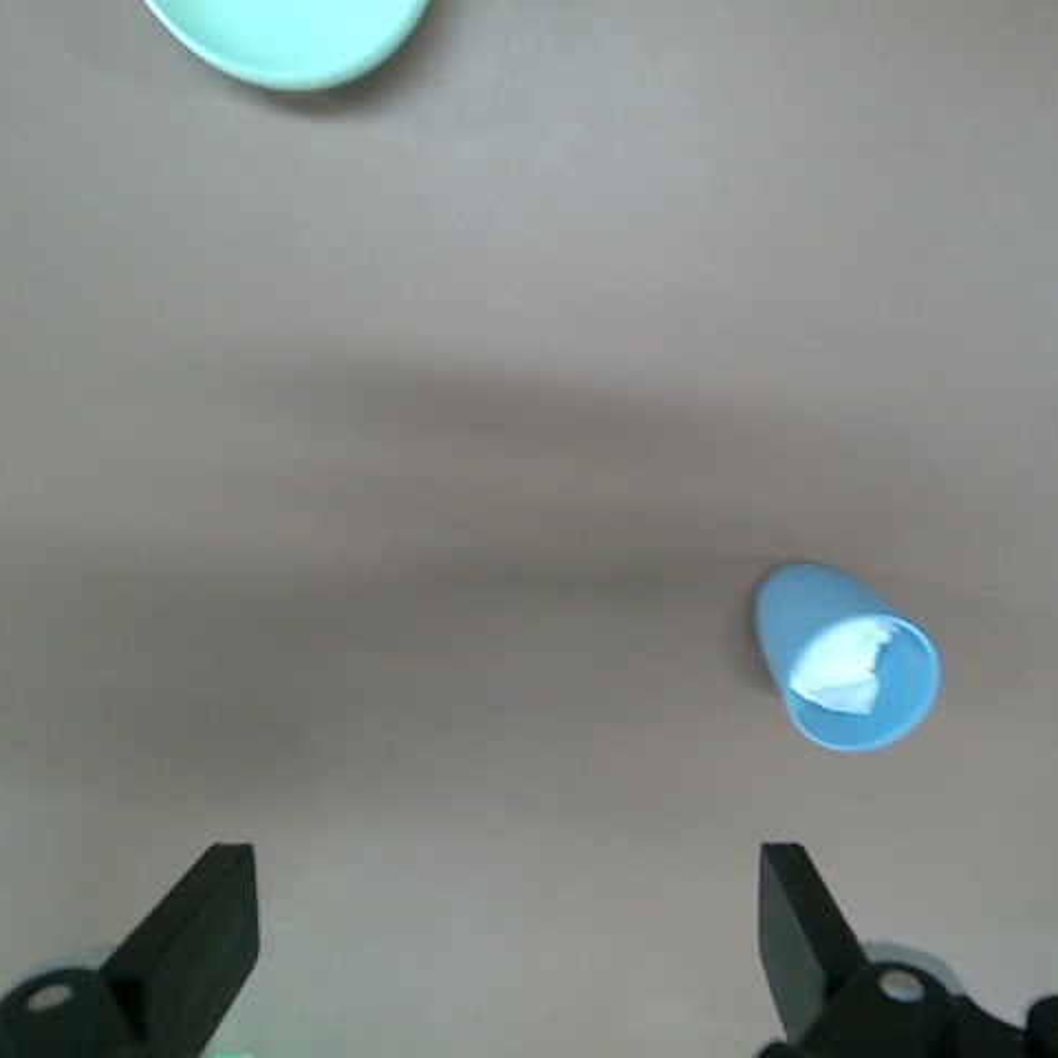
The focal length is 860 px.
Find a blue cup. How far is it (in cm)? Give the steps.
Pixel: (869, 704)
Endpoints: (762, 582), (910, 730)
Span in the image = sqrt((910 - 762)^2 + (730 - 582)^2) = 209 px
Actual span ≈ 11.8 cm
Depth = focal length * actual span / span in the image = 860 * 11.8 / 209 = 48.6 cm
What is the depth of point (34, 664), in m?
0.509
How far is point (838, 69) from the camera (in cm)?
42.9
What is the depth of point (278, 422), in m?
0.471
